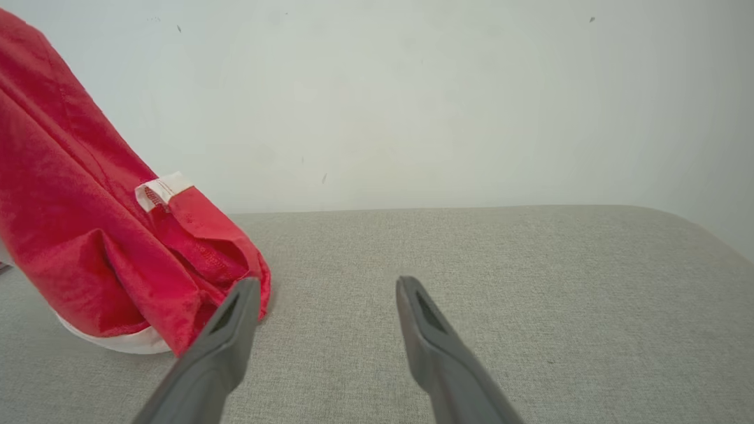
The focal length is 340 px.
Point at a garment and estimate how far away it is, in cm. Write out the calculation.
Position in the image: (66, 210)
Opposite edges: (0, 260), (110, 122)
Span in the image = √((110 − 0)² + (260 − 122)²) = 176 px
True span ≈ 11.5 cm
Depth = focal length × true span / span in the image = 340 × 11.5 / 176 = 22.2 cm
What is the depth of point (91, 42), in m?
0.510
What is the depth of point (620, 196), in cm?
53.3
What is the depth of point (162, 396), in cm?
6.7
